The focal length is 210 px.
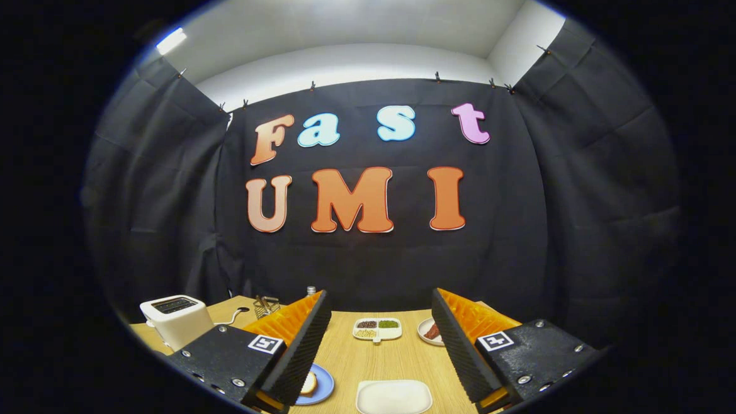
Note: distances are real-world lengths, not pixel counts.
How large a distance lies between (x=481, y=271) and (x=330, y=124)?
1.107 meters

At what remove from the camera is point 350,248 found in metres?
0.868

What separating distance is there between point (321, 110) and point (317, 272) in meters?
0.973

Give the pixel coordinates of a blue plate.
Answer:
(321, 386)

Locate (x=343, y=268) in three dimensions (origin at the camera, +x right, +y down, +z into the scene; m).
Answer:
(-0.110, 0.309, 0.860)

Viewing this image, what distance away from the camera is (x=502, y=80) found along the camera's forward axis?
1125 millimetres

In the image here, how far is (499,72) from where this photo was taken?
1154 mm

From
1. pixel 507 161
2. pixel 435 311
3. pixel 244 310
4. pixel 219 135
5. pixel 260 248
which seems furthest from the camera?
pixel 219 135

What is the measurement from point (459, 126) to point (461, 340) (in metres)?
1.080

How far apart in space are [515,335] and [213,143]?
1599mm

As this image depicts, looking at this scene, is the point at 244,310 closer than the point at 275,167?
Yes

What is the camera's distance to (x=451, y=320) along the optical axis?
0.298 ft

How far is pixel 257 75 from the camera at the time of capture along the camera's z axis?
4.573ft

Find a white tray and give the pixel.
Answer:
(393, 397)

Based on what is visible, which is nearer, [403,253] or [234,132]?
[403,253]

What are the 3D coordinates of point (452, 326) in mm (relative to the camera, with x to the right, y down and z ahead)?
(44, 74, 87)

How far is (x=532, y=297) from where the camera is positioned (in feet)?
2.264

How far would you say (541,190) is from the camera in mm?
780

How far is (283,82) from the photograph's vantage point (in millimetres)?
1302

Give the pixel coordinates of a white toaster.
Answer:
(175,319)

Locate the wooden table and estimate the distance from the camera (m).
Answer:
(376, 361), 0.382 m
